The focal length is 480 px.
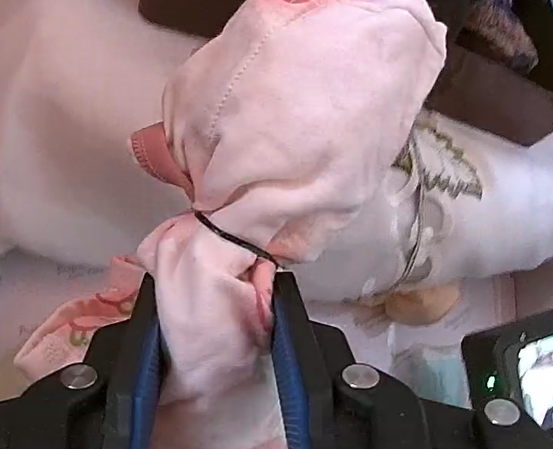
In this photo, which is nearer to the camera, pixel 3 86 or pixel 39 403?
pixel 39 403

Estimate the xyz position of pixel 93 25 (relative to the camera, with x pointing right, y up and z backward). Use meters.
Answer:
(-0.085, 0.092, -0.197)

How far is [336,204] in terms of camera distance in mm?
107

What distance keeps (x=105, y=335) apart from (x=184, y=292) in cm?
2.0

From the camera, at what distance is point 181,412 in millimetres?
103

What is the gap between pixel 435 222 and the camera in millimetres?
258

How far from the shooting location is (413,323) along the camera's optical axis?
329 mm

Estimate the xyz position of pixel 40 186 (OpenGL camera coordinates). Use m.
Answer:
(-0.112, 0.016, -0.207)

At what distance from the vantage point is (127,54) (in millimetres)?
203

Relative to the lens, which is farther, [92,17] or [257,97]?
[92,17]

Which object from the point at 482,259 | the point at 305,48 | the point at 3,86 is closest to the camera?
the point at 305,48

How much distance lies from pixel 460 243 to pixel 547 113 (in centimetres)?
9.6

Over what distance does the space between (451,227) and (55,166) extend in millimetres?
213

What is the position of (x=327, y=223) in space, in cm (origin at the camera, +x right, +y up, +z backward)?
(1.2, 0.0, -11.1)

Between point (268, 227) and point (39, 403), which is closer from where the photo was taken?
point (39, 403)

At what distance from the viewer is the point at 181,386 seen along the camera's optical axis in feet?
0.33

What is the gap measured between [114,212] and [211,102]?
0.14 metres

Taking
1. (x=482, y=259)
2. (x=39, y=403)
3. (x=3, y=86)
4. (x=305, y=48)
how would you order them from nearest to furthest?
(x=39, y=403)
(x=305, y=48)
(x=3, y=86)
(x=482, y=259)

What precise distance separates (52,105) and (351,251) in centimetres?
16.5

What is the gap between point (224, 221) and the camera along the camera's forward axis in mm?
107

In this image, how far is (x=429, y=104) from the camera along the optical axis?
257 mm

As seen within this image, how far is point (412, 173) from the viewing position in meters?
0.25

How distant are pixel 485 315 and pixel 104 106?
347mm
